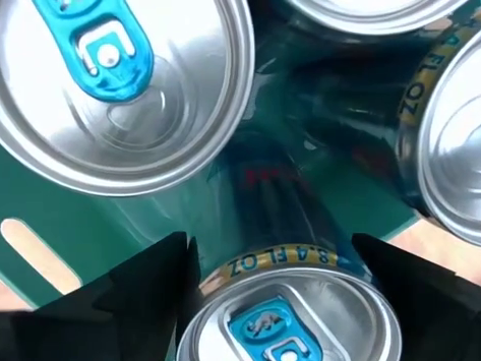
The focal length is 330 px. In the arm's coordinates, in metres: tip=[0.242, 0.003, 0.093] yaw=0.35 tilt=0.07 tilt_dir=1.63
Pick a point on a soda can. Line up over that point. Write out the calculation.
Soda can: at (295, 284)
Spot straight below the gripper: (270, 241)
Gap right in the image ≈ 0.001 m
Gap up in the image ≈ 0.008 m (measured parallel to the ground, though from here the point appears below the landing spot)
Image right, in the arm's axes = (cos(yaw), sin(yaw)) = (cos(0.35), sin(0.35)) = (0.939, 0.343)
Image up, in the arm's axes = (-sin(yaw), cos(yaw)) = (-0.343, 0.939)
Move = gap right * image right + gap up * image up = 0.001 * (0.939, 0.343) + 0.008 * (-0.343, 0.939) = (-0.002, 0.008) m
Goal = tip + move = (0.242, 0.003) + (-0.002, 0.008) = (0.240, 0.011) m
Length of the move = sqrt((-0.002)^2 + 0.008^2) = 0.008 m
Lined up before the move (within 0.02 m)? 0.008 < 0.02, so yes
